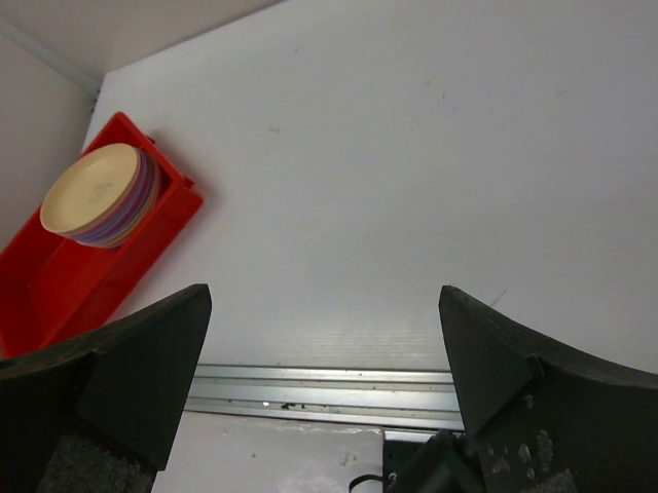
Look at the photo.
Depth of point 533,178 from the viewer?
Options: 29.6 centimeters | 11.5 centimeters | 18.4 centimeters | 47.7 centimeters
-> 47.7 centimeters
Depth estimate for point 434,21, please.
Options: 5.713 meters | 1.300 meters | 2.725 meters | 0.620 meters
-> 0.620 meters
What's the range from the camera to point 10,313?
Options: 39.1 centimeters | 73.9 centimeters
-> 73.9 centimeters
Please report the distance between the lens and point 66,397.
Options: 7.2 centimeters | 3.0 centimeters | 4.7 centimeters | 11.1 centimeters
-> 7.2 centimeters
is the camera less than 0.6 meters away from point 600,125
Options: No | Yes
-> Yes
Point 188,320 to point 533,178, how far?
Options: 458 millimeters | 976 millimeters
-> 458 millimeters
